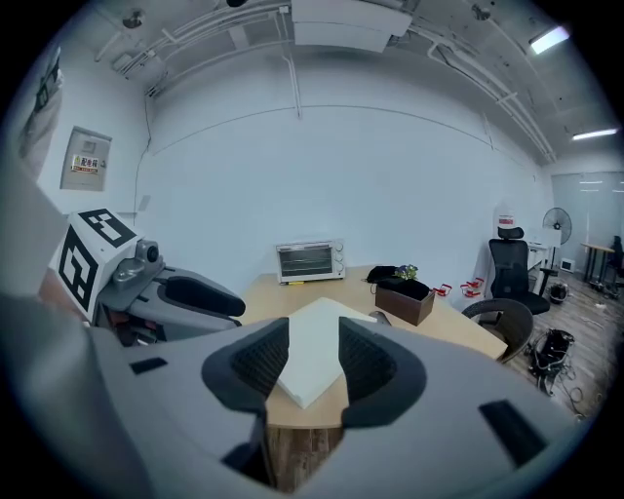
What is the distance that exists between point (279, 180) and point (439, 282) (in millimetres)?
1797

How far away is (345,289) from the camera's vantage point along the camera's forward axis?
774mm

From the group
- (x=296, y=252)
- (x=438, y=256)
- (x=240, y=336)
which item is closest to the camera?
(x=240, y=336)

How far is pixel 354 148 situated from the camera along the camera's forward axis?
102.7cm

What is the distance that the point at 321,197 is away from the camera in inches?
42.63

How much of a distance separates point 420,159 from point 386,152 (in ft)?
1.20

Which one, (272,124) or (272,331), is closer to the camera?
(272,331)

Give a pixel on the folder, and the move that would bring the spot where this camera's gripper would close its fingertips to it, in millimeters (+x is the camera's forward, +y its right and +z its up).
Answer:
(317, 326), offset (348, 27, -213)

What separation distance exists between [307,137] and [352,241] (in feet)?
2.96

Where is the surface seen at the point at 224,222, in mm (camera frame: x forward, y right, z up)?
(1103, -712, 203)

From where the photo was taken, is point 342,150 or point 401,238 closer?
point 342,150

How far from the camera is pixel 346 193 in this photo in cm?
108.0

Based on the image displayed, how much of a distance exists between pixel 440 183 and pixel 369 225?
0.89 meters

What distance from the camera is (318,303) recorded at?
1.779 ft

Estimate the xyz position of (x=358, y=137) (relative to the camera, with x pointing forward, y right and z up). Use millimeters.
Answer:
(1012, 386, 898)

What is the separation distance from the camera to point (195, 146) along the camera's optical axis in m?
1.00

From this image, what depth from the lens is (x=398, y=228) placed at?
3.699ft

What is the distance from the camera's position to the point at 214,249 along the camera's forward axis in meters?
1.13
